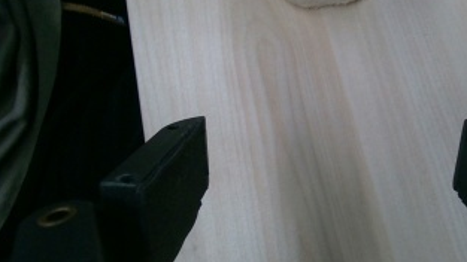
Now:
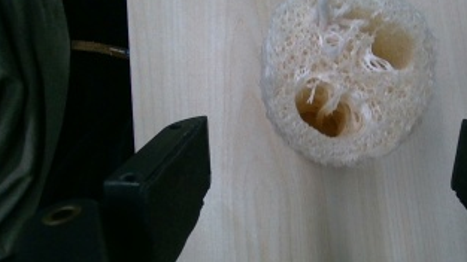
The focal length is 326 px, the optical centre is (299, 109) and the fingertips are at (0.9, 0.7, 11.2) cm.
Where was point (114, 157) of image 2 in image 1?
[111, 104]
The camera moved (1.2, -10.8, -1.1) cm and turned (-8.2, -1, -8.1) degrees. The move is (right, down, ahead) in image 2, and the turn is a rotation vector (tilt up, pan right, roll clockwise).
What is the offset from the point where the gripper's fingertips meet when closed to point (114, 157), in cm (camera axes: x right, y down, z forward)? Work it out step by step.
Same point in image 1: (111, 104)
Lens distortion: small
With the camera's turn undone = (111, 104) rotated by (8.2, 1, 8.1) degrees = (121, 31)
Disparity in y = 31 − 157 = -126 px
Pixels from centre = 31 − 109 = -78 px
Depth = (focal length × move down − pixels from centre × move ahead) ÷ disparity = (326 × (-10.8) − (-78) × (-1.1)) ÷ (-126) = (-3520.8 − 85.8) ÷ (-126) = -3606.6 ÷ (-126) = 28.6 cm
Right of the camera ≈ -16.4 cm
Down from the camera ≈ 4.2 cm
From the fingertips = (right, down, depth) − fingertips = (-16.4, 4.2, 28.6) − (0.9, 0.7, 11.2) = (-17.3, 3.5, 17.4) cm
Between the fingers? no
